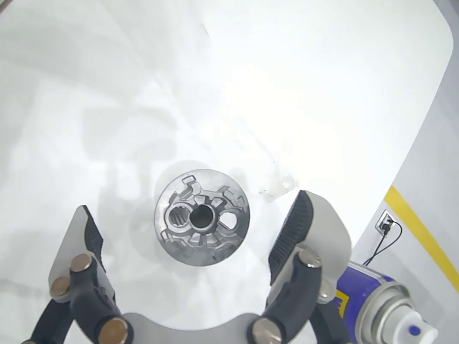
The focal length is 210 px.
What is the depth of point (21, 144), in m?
0.15
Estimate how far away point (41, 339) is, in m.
0.07
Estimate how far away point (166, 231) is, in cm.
12.0
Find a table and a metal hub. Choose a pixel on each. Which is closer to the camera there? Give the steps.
Table: at (275, 65), depth ≈ 17.9 cm
Metal hub: at (201, 230), depth ≈ 12.4 cm
Depths: 12.4 < 17.9
Closer: metal hub
